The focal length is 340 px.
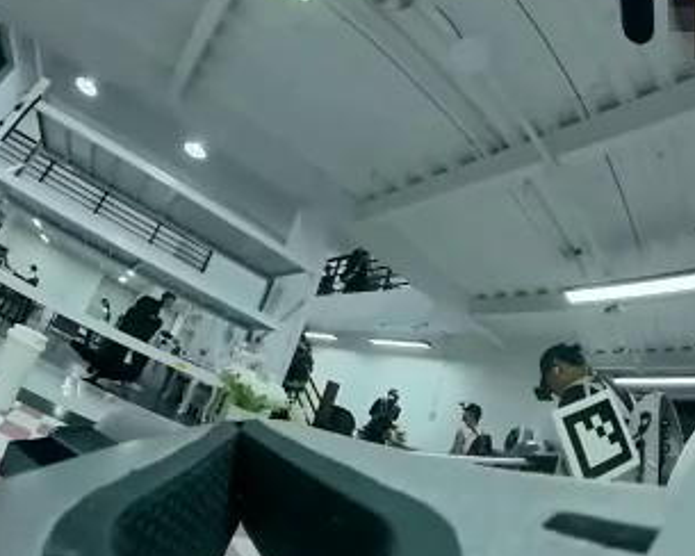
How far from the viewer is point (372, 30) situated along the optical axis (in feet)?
5.600

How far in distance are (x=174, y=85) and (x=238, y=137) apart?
666 mm

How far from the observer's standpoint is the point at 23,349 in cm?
49.9

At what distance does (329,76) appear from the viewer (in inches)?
81.13

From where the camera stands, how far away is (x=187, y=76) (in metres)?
1.973

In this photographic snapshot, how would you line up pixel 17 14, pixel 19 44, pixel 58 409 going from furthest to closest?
pixel 19 44 → pixel 17 14 → pixel 58 409

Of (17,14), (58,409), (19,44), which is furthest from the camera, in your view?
(19,44)

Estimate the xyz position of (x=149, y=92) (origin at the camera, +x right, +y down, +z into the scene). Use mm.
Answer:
(-1416, -1433, 2085)

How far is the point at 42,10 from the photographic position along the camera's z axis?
1.449m

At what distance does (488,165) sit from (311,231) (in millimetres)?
1455

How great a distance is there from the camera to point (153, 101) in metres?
2.143

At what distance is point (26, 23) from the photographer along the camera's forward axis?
140.8 centimetres

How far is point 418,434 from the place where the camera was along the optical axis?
549.0cm

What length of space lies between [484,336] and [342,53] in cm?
486.8

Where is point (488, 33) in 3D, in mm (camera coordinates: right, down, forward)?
(805, -1210, 1588)

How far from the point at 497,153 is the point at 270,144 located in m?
1.725

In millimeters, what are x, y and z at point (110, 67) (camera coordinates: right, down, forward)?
(-1667, -1616, 1882)

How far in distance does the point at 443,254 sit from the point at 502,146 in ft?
5.193

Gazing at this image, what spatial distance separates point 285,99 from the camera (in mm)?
2299

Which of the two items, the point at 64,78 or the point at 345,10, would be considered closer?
the point at 345,10

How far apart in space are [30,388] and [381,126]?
2.616 meters

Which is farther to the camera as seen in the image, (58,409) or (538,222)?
(538,222)

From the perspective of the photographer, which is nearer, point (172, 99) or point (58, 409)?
point (58, 409)
